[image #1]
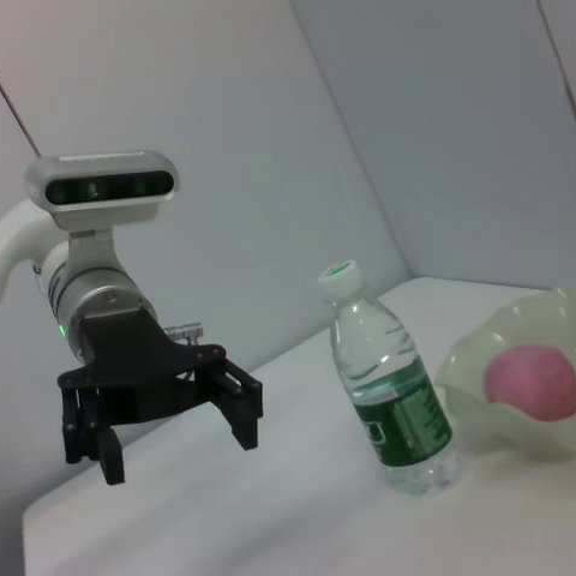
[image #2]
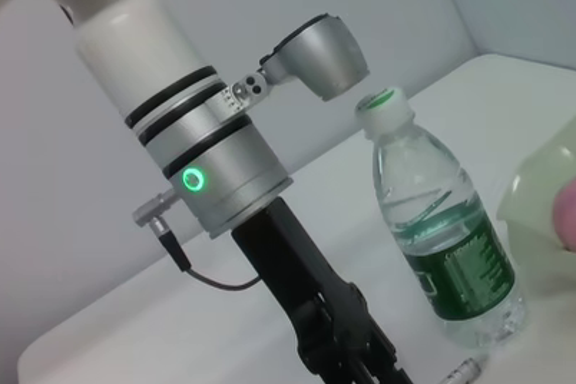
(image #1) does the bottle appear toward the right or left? Right.
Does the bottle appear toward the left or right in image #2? Right.
